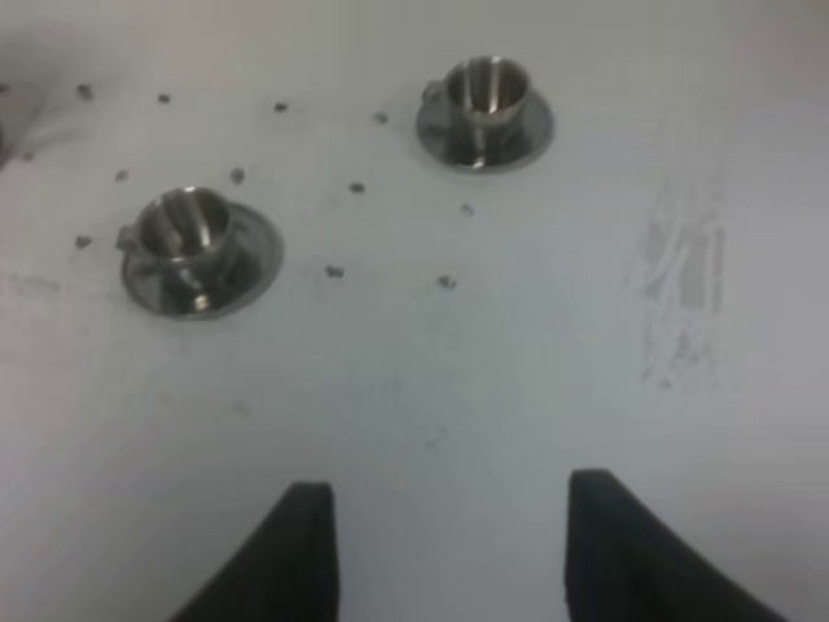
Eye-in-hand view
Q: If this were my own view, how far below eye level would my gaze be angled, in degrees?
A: 53
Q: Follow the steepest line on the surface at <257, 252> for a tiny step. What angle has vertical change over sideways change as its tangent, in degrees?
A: 26
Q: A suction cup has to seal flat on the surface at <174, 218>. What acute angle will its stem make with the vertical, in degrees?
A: 46
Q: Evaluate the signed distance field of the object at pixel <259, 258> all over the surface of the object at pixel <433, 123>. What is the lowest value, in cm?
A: 12.1
